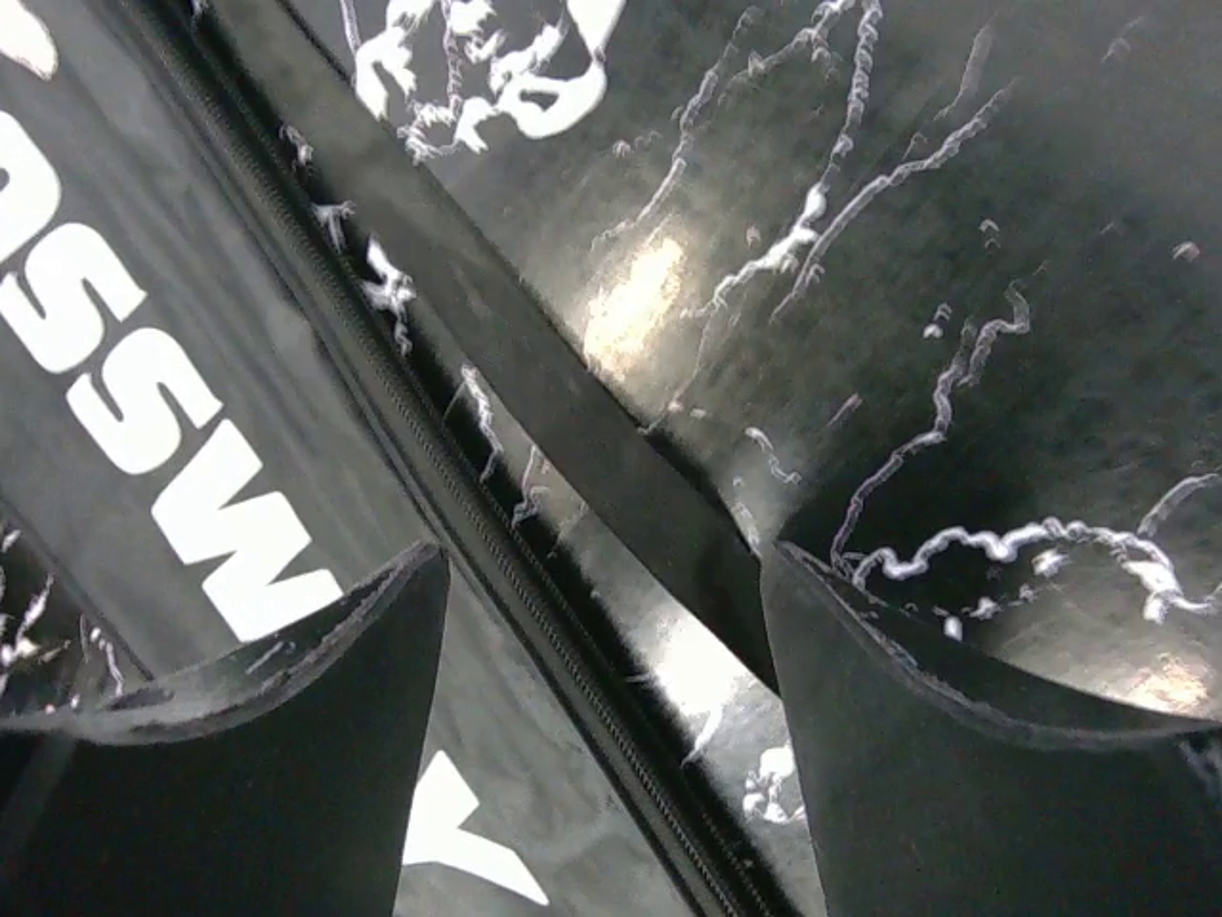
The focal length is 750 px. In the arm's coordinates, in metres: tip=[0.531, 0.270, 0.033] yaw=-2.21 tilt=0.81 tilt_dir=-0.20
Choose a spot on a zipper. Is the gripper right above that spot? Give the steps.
Zipper: at (728, 883)
Where the gripper would land: (642, 543)
Gap right in the image ≈ 0.021 m
Gap up in the image ≈ -0.078 m
Image right, in the arm's axes = (cos(yaw), sin(yaw)) = (cos(-2.21), sin(-2.21)) = (-0.597, -0.803)
Image up, in the arm's axes = (-sin(yaw), cos(yaw)) = (0.803, -0.597)
Move = gap right * image right + gap up * image up = 0.021 * (-0.597, -0.803) + (-0.078) * (0.803, -0.597) = (-0.075, 0.030) m
Goal = tip + move = (0.531, 0.270) + (-0.075, 0.030) = (0.456, 0.300) m
Length of the move = sqrt((-0.075)^2 + 0.030^2) = 0.081 m
Lined up (within 0.02 m)? 0.081 >= 0.02, so no
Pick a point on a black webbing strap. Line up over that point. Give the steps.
Black webbing strap: at (684, 539)
Where the gripper would land: (642, 543)
Gap right in the image ≈ 0.010 m
Gap up in the image ≈ 0.002 m
Image right, in the arm's axes = (cos(yaw), sin(yaw)) = (cos(-2.21), sin(-2.21)) = (-0.597, -0.803)
Image up, in the arm's axes = (-sin(yaw), cos(yaw)) = (0.803, -0.597)
Move = gap right * image right + gap up * image up = 0.010 * (-0.597, -0.803) + 0.002 * (0.803, -0.597) = (-0.004, -0.009) m
Goal = tip + move = (0.531, 0.270) + (-0.004, -0.009) = (0.527, 0.261) m
Length of the move = sqrt((-0.004)^2 + (-0.009)^2) = 0.010 m
Lined up to begin with (within 0.02 m)? 0.010 < 0.02, so yes
